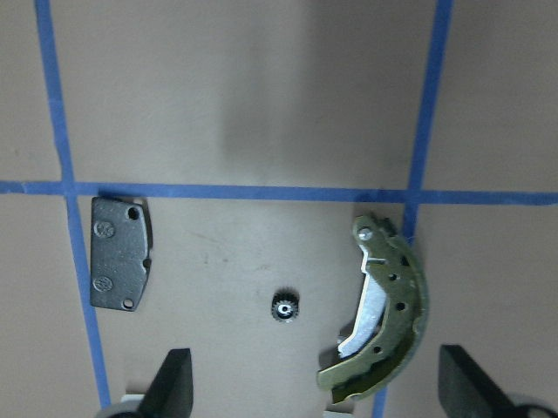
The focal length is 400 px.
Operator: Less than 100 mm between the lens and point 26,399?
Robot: no
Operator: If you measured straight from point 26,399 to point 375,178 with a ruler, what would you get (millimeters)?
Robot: 357 mm
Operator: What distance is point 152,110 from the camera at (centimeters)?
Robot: 26.4 cm
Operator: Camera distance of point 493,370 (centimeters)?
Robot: 33.8 cm
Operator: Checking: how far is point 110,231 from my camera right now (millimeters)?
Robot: 285 mm
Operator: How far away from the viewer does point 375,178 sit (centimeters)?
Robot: 27.8 cm
